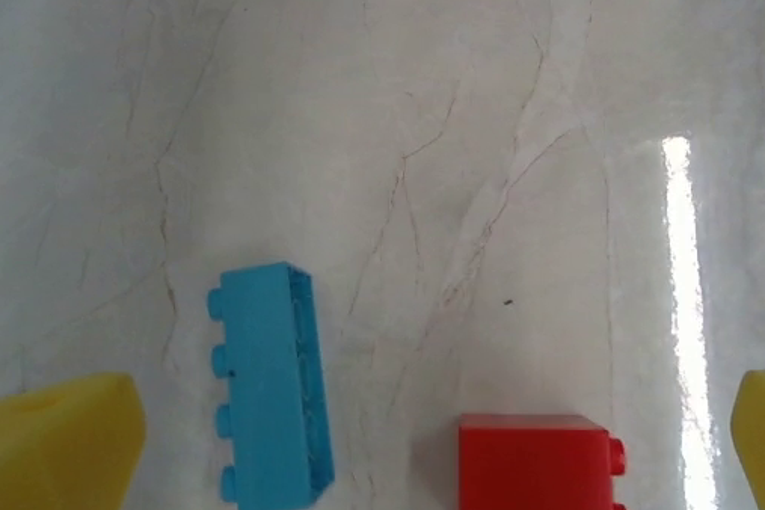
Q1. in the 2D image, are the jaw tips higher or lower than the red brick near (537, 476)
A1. The jaw tips are higher in the 2D image.

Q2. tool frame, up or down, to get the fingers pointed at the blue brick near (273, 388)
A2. The gripper should go down.

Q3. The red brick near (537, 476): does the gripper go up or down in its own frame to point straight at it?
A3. Move down.

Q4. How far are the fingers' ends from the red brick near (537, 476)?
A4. Something like 73 millimetres.

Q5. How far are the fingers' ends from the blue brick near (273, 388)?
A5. Something like 79 millimetres.

